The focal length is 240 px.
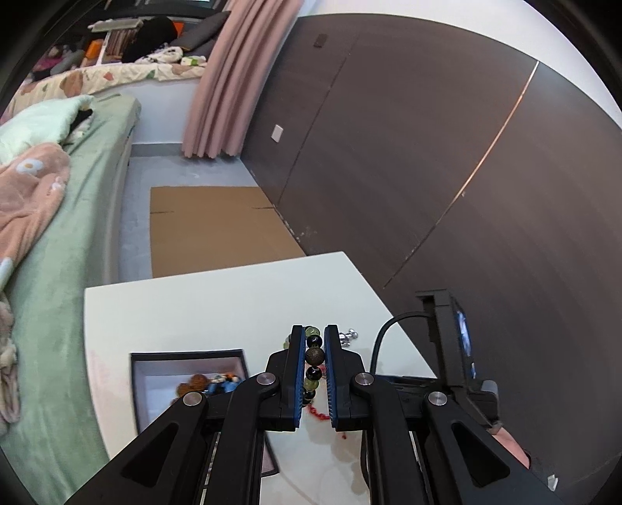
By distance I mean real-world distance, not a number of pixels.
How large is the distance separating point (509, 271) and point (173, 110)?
1.832 metres

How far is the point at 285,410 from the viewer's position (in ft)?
0.218

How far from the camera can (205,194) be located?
1168 millimetres

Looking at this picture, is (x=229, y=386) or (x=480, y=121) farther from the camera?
(x=480, y=121)

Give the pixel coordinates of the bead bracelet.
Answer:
(314, 356)

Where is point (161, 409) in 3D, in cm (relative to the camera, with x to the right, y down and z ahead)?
(-14.5, 13.4, 16.8)

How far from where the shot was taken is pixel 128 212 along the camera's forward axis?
2.782ft

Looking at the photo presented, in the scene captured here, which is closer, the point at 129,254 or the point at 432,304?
the point at 432,304

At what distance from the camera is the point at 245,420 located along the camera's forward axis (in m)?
0.056

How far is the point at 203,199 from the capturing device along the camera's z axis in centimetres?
112.2

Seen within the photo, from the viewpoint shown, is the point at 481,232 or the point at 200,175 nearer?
the point at 481,232

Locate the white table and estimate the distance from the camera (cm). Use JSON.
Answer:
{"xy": [194, 311], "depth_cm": 26.2}

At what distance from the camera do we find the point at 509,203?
451mm

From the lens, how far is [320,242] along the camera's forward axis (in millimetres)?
1046

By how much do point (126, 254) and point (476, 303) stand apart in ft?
3.959

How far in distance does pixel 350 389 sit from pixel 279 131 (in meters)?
1.392

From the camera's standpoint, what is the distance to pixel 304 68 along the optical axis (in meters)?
0.945

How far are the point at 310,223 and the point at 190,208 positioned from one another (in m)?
0.599

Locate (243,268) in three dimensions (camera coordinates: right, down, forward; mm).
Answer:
(-101, -2, 341)
